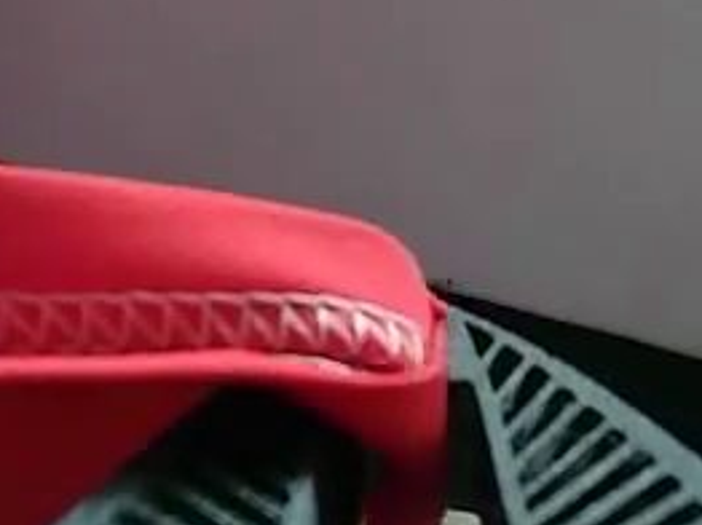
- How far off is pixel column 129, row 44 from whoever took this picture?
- 47.2 cm
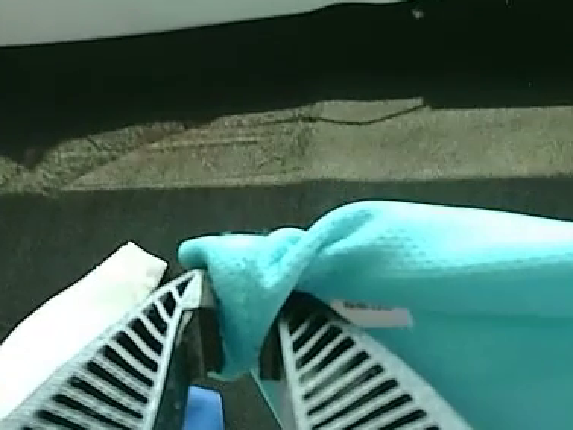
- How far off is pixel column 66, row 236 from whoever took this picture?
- 54.0 cm
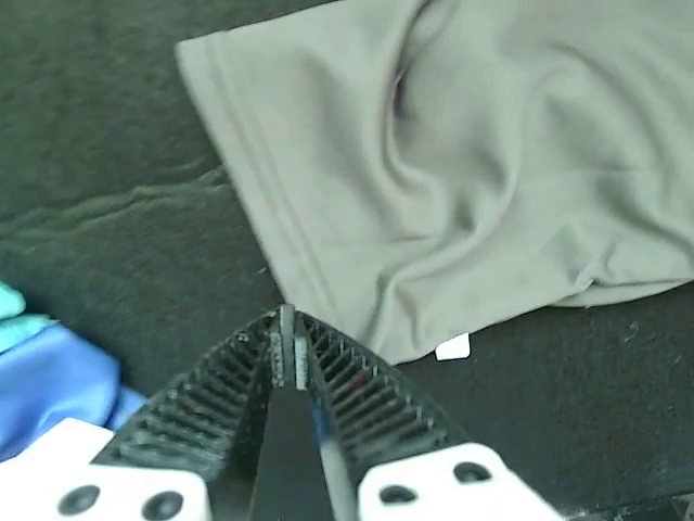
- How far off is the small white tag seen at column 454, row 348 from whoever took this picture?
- 24.0 cm
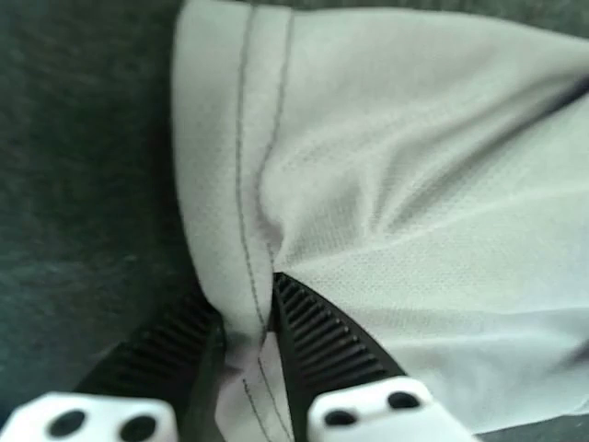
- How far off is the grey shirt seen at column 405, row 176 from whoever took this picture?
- 11.9 cm
